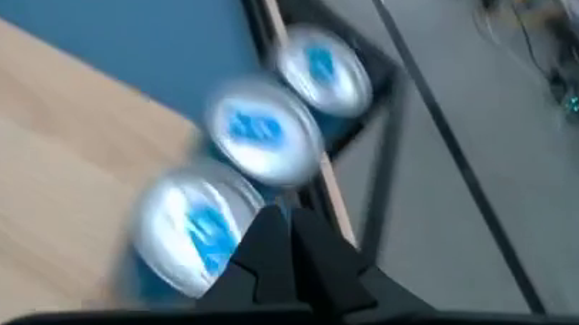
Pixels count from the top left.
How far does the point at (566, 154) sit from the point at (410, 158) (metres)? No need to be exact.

0.9 m.

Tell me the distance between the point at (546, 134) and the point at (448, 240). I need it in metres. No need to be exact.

1.0 m.

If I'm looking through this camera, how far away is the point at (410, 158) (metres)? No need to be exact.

1.8 m.

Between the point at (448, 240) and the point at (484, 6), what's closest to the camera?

The point at (448, 240).

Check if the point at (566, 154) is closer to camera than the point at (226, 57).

No.

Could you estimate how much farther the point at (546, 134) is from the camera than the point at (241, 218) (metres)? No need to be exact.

2.1 m.

